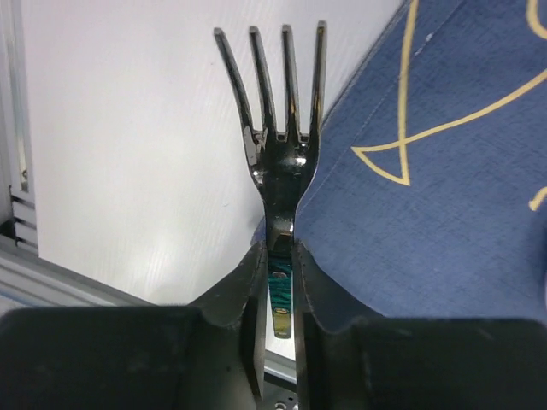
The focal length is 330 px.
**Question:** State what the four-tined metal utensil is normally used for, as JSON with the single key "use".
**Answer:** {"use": "eating food"}

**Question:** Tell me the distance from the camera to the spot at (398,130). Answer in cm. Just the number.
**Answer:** 21.4

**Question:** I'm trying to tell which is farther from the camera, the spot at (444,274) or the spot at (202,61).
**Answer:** spot at (444,274)

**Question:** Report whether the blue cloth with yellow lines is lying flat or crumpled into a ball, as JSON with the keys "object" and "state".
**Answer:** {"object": "blue cloth", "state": "lying flat"}

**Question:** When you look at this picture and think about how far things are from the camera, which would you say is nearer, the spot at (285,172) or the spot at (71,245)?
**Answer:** spot at (285,172)

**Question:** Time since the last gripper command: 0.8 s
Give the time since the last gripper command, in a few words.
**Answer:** 0.8 s

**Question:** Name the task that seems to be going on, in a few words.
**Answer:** moving a fork with the gripper

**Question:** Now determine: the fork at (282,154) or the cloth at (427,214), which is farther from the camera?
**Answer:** cloth

